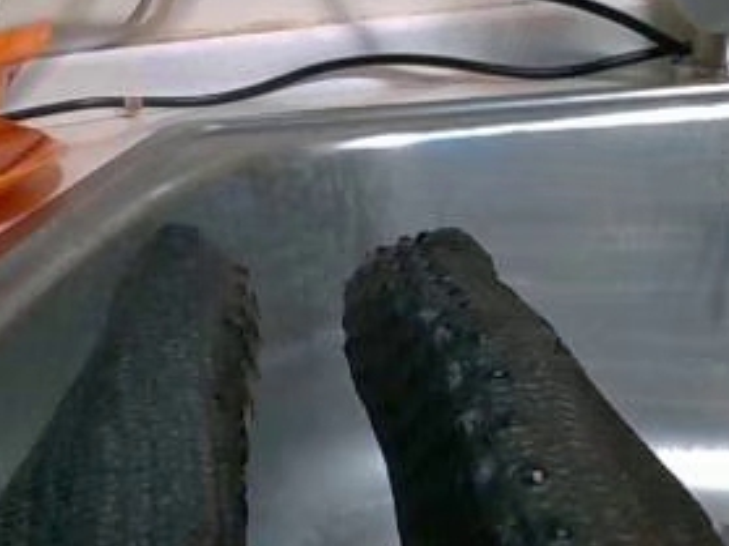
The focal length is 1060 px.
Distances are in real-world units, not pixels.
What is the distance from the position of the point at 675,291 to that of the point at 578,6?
0.143 metres

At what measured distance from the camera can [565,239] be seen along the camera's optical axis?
49.1 cm

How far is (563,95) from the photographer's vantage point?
48.8 cm

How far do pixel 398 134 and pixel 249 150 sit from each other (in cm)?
6.9

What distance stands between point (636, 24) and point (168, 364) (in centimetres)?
49.0

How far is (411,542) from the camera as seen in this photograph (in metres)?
0.083

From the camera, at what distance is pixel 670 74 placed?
0.521 metres

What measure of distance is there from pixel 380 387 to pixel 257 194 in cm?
37.8

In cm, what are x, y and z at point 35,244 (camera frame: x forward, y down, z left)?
(36.8, -1.0, 11.7)

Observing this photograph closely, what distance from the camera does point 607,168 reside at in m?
0.481

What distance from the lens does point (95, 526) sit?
0.204ft

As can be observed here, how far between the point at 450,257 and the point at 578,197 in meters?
0.399

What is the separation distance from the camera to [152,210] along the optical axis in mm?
423

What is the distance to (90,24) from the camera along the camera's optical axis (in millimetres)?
603

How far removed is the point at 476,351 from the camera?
0.080 metres

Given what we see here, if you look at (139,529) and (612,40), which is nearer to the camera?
(139,529)

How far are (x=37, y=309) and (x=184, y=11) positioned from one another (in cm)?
31.0

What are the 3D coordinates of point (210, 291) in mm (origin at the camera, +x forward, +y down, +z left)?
(90, 2, 13)

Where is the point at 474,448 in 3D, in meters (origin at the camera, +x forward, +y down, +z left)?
(0.072, 0.011, -0.007)
